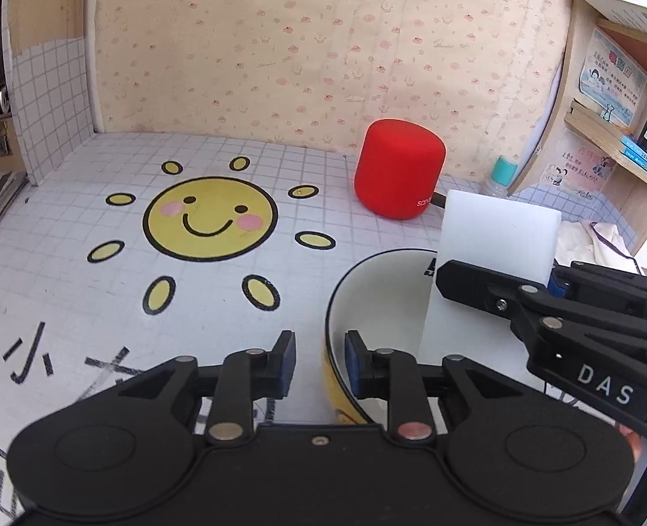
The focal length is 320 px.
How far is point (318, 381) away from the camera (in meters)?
0.181

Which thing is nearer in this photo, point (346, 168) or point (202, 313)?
point (202, 313)

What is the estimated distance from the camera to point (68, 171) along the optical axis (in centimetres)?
27.9

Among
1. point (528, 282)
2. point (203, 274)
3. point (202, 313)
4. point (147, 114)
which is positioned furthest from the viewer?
point (147, 114)

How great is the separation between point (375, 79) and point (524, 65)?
0.194 metres

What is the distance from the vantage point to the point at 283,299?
0.220m

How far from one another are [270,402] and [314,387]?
2.7cm

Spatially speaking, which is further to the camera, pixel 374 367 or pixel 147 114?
pixel 147 114

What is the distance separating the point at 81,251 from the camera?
20.9 centimetres

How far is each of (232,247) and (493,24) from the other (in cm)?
37.2

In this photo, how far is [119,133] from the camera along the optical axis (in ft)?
1.164

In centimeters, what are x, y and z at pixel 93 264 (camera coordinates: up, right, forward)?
(-0.1, -17.9, 20.3)

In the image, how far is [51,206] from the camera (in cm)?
23.5

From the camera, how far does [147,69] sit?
11.81 inches

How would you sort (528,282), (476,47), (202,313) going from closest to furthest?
(528,282), (202,313), (476,47)

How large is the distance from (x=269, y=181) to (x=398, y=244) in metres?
0.145

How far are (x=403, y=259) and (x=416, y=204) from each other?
14.0 centimetres

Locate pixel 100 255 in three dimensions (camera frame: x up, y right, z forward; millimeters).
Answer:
(6, -178, 211)

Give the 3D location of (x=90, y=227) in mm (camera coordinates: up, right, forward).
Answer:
(32, -207, 229)

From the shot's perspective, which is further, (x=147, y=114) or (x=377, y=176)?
(x=147, y=114)

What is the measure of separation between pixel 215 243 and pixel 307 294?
0.085 meters

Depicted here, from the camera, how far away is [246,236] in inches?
10.10

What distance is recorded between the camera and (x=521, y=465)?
0.043 meters
